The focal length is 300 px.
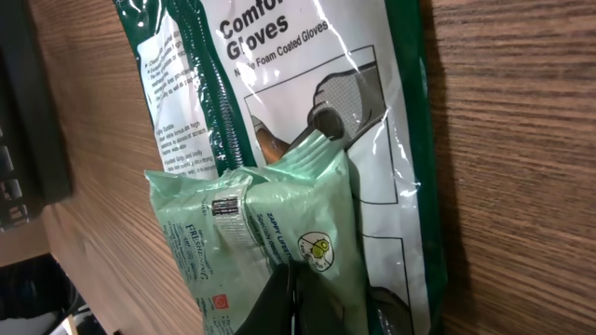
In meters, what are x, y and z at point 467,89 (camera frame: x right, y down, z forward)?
(0.040, -0.018, 0.069)

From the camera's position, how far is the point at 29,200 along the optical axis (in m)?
0.331

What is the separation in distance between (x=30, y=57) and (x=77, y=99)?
0.113 metres

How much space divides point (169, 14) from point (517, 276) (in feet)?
0.459

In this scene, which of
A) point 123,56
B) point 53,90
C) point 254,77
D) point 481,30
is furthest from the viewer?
point 53,90

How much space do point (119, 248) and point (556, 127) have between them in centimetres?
33.6

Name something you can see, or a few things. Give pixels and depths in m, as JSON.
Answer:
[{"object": "small packet", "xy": [270, 232], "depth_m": 0.089}]

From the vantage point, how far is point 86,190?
324 millimetres

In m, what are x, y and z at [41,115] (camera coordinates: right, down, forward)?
(-0.277, -0.056, 0.327)

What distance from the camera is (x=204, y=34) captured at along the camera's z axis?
0.352 ft

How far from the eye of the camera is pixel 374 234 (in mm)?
82

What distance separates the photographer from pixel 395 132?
0.073 metres

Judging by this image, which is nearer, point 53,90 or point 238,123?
point 238,123

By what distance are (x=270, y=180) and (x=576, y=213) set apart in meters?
0.073

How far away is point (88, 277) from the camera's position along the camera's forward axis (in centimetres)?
44.4

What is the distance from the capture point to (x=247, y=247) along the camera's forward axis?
0.094m

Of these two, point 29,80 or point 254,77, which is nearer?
point 254,77

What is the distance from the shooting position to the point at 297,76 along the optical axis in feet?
0.286
